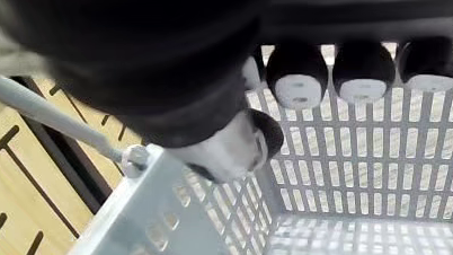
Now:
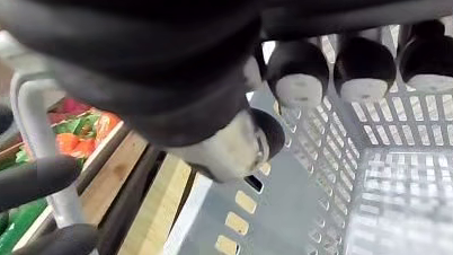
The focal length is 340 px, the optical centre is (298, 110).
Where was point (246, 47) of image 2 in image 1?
on the gripper
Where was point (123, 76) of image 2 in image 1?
on the gripper
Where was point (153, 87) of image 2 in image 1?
on the gripper
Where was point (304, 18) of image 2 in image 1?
on the gripper
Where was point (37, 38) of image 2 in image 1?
on the gripper
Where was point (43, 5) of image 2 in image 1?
on the gripper
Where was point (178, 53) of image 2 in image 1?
on the gripper
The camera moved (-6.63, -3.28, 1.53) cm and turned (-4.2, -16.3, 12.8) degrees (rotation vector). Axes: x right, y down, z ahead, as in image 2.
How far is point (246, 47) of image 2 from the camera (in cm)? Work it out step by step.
Same point in image 1: it moves with the camera, so can't triangulate
Estimated depth ≈ 6.3 cm
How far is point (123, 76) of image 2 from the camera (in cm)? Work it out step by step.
Same point in image 1: it moves with the camera, so can't triangulate
Estimated depth ≈ 5.5 cm
